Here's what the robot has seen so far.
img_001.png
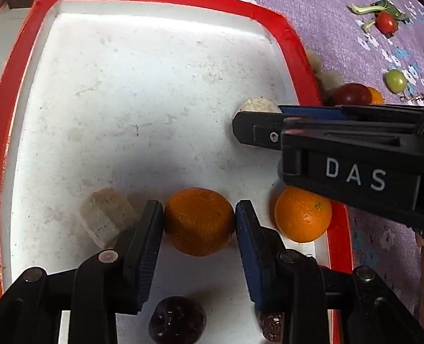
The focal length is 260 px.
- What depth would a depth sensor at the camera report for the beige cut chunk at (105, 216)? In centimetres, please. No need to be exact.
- 11 cm
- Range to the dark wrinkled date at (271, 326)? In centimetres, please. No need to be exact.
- 13 cm
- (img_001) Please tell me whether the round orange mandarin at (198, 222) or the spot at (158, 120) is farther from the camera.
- the spot at (158, 120)
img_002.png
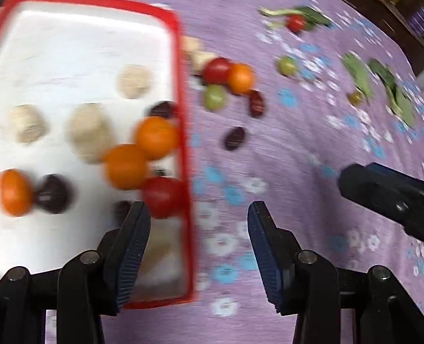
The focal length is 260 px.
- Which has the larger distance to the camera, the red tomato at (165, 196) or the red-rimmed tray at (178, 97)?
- the red-rimmed tray
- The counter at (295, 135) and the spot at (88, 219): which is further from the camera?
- the counter at (295, 135)
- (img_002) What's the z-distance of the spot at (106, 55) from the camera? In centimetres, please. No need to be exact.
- 23 cm
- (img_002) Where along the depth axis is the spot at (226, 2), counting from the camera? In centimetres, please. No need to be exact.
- 35 cm
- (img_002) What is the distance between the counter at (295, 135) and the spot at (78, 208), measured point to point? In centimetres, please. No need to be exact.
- 24 cm
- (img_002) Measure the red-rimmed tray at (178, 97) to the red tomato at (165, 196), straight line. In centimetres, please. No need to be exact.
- 10 cm
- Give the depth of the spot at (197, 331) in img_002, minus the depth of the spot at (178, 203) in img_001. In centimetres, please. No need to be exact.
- 7 cm
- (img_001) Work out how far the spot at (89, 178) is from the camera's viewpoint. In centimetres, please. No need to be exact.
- 14 cm
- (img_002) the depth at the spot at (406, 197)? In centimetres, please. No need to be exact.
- 10 cm
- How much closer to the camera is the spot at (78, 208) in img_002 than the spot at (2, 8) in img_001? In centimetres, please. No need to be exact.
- 78 cm
